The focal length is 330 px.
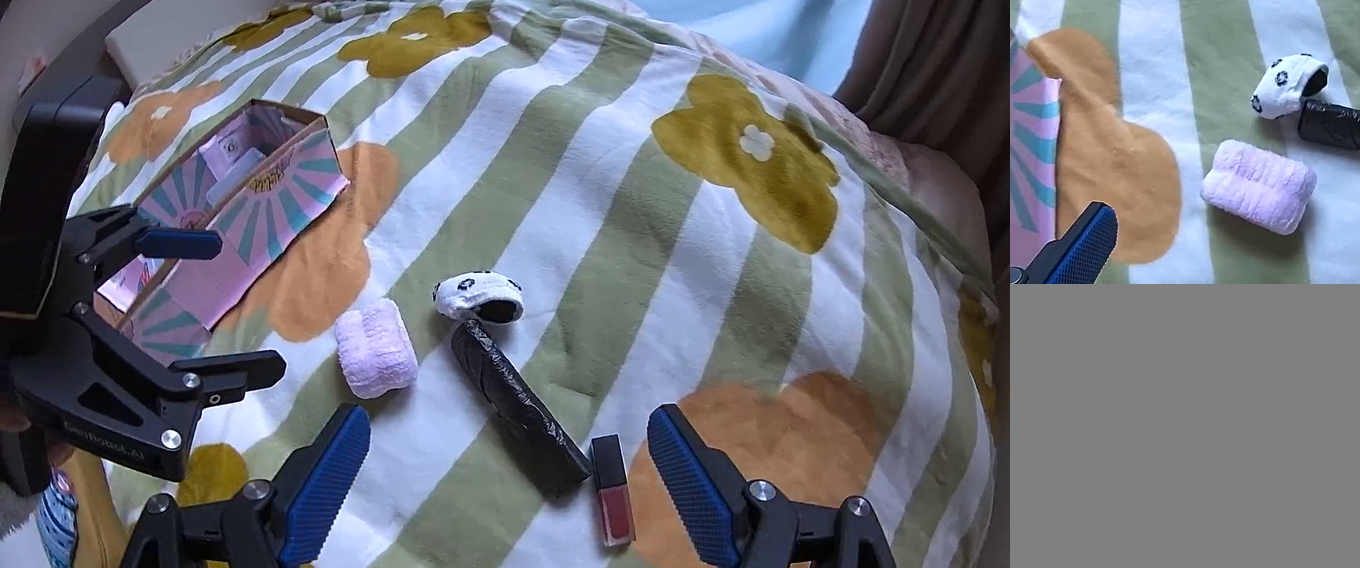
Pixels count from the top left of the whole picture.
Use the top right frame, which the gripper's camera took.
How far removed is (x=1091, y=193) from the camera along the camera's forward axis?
0.861 feet

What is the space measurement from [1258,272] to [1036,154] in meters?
0.20

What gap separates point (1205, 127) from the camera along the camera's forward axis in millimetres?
259

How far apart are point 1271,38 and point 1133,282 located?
0.730ft

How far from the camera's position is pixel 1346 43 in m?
0.25

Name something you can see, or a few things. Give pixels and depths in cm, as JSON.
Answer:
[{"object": "panda sock", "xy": [1289, 85], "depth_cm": 21.8}, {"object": "pink rolled towel", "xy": [1259, 185], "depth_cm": 20.1}]

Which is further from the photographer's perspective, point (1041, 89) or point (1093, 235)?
point (1041, 89)

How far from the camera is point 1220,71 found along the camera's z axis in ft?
0.85

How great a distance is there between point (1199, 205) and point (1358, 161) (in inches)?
5.02

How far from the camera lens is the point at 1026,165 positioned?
0.24 metres

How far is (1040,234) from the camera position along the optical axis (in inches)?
9.35

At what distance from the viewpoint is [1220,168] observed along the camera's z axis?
21.7 centimetres

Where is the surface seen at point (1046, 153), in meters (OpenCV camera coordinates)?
(-0.119, 0.011, 0.267)

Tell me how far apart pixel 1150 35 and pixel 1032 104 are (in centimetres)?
12.2

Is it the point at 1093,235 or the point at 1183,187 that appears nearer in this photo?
the point at 1093,235

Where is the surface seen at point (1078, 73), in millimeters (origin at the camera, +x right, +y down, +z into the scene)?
(-101, -61, 294)

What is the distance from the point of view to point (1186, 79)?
26.7cm
